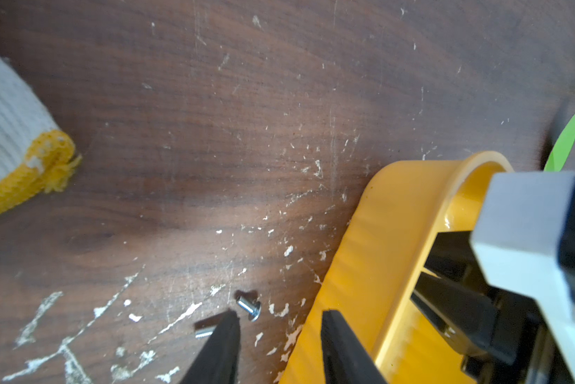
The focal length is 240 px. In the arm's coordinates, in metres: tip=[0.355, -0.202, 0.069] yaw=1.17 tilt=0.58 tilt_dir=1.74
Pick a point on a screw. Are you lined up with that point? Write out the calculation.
Screw: pixel (253, 308)
Where the gripper would land: (233, 264)
Gap right in the image ≈ 0.011 m
Gap up in the image ≈ -0.028 m
Image right, in the arm's axes = (cos(yaw), sin(yaw)) = (cos(1.17), sin(1.17)) = (0.390, 0.921)
Image up, in the arm's axes = (-sin(yaw), cos(yaw)) = (-0.921, 0.390)
Move = gap right × image right + gap up × image up = 0.011 × (0.390, 0.921) + (-0.028) × (-0.921, 0.390) = (0.030, -0.001) m
Goal = tip + move = (0.355, -0.202) + (0.030, -0.001) = (0.385, -0.203) m
Distance to move = √(0.030² + (-0.001)²) = 0.030 m
Lined up (within 0.02 m)? 0.030 ≥ 0.02, so no
